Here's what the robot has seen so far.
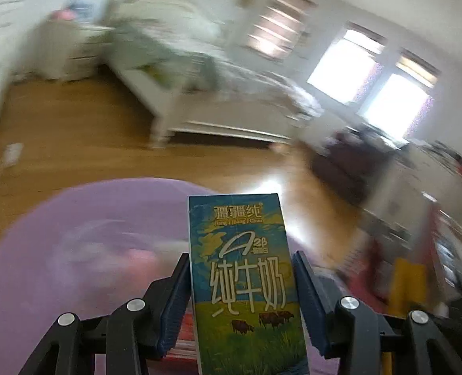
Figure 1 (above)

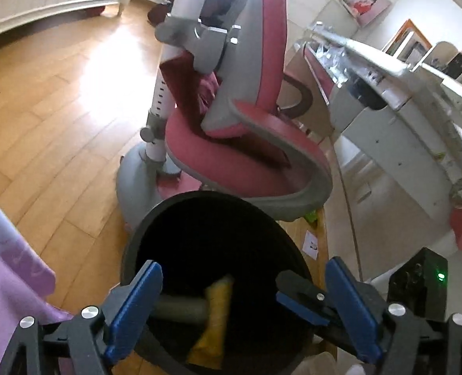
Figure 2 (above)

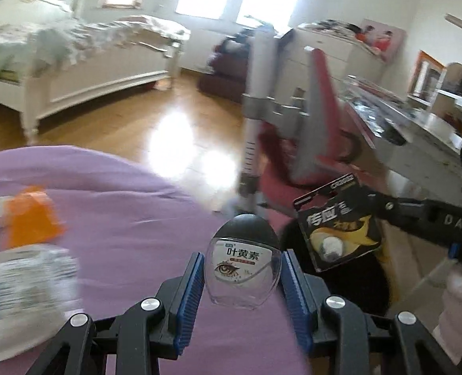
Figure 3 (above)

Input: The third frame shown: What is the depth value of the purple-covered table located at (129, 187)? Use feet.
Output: 0.9
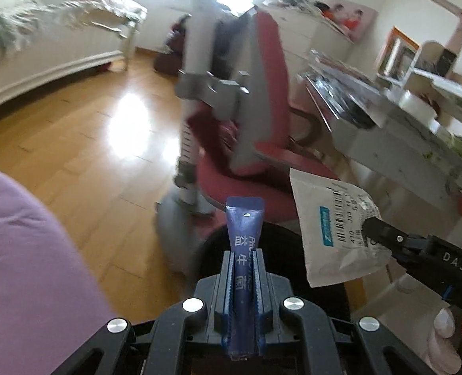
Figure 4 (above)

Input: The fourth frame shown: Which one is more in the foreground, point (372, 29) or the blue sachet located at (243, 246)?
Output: blue sachet located at (243, 246)
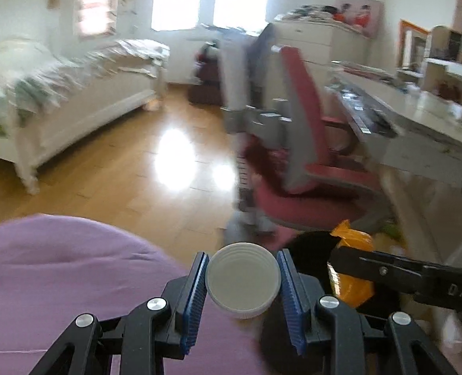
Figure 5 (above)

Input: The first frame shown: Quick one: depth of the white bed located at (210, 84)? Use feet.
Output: 5.0
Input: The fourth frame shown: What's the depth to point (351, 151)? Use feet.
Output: 1.3
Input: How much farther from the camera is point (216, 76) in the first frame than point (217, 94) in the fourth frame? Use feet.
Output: 3.2
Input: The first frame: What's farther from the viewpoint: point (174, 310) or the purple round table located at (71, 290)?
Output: purple round table located at (71, 290)
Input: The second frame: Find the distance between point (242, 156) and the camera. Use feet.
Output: 1.7
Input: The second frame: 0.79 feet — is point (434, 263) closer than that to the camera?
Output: yes
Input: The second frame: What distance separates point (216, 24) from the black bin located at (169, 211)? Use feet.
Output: 8.6
